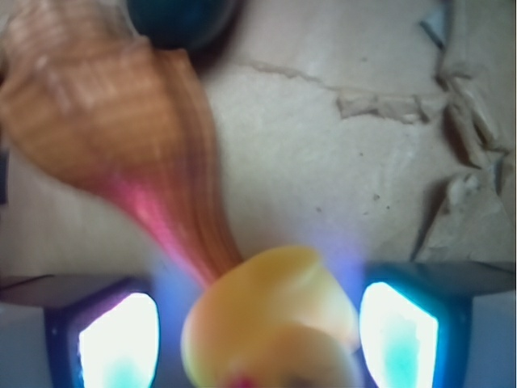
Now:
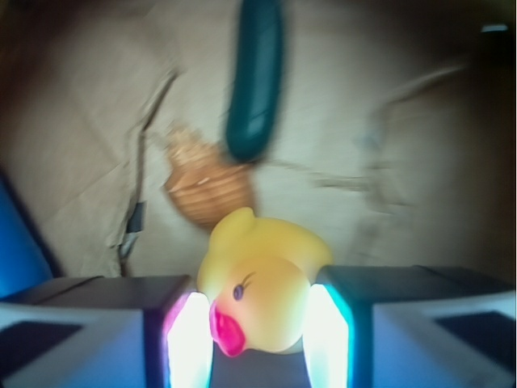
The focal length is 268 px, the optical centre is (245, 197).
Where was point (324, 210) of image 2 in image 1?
[353, 164]
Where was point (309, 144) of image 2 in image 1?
[325, 28]
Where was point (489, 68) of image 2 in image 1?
out of view
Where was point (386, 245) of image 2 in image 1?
[469, 232]
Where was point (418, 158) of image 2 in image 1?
out of view
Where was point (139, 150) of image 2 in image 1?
out of view
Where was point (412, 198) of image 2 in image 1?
[515, 143]
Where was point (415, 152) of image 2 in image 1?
out of view
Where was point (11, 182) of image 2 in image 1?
out of view
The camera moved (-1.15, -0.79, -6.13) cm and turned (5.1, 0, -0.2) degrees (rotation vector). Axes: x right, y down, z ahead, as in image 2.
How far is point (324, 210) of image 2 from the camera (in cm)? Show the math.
In image 1: (353, 164)
Lens distortion: small
With the camera's turn undone = (353, 164) rotated by (-5.1, 0, 0.2) degrees = (352, 188)
Shift in x = 352 - 324 = 28 px
Pixels from centre = 352 - 245 = 107 px
Depth = (focal length * move right - pixels from centre * move ahead) / shift = (268 * (-1.15) - 107 * (-6.13)) / 28 = (-308.2 - (-655.91)) / 28 = 347.71 / 28 = 12.4 cm
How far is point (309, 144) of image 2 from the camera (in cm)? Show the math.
In image 1: (325, 28)
Lens distortion: too large to triangulate
Depth by eye ≈ 12.2 cm
